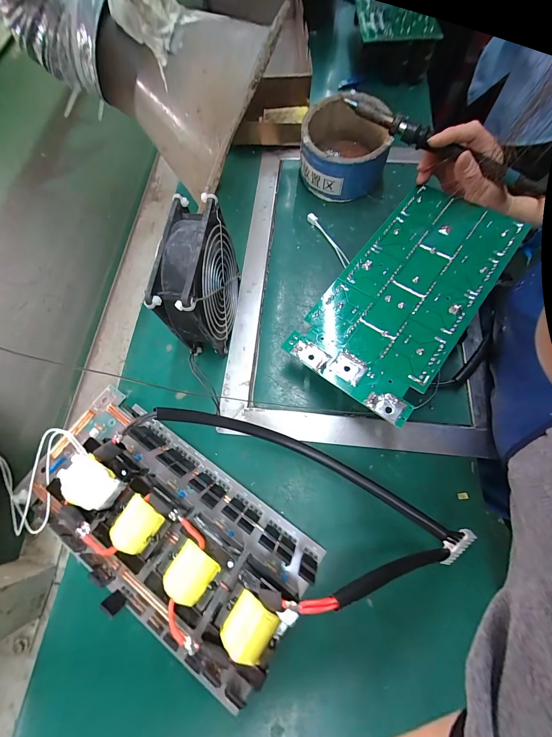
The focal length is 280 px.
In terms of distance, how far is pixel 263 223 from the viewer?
1.330ft

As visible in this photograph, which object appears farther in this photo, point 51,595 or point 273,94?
point 273,94

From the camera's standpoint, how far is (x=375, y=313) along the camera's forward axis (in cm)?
29.9

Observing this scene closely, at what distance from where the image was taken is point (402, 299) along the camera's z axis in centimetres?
30.2

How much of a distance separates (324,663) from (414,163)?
0.626 m

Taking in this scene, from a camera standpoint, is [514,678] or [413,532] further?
[413,532]

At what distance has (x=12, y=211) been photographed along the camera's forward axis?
43.8 cm

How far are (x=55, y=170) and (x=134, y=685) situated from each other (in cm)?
68.2

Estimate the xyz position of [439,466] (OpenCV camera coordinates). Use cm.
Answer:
(16.5, 9.9, 28.6)

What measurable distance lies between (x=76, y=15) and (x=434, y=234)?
39.1 cm

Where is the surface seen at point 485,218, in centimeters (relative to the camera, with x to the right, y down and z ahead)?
(24.4, -17.5, 33.0)

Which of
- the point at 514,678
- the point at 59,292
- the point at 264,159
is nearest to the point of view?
the point at 514,678

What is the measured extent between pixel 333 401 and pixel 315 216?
27.2 cm

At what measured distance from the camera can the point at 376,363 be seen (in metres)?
0.279

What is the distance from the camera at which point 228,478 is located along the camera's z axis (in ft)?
0.936

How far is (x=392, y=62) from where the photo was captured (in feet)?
1.574

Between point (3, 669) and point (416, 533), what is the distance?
385 mm

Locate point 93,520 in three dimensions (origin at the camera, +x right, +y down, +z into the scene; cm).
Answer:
(-15.7, 13.1, 24.3)

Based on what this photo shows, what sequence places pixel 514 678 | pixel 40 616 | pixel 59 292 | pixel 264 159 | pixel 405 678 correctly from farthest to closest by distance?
pixel 264 159
pixel 59 292
pixel 40 616
pixel 405 678
pixel 514 678

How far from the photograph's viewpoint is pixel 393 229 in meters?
0.338

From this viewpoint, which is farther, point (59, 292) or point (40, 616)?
point (59, 292)

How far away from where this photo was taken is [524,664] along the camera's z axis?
0.424 feet

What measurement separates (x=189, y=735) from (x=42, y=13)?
0.611 m
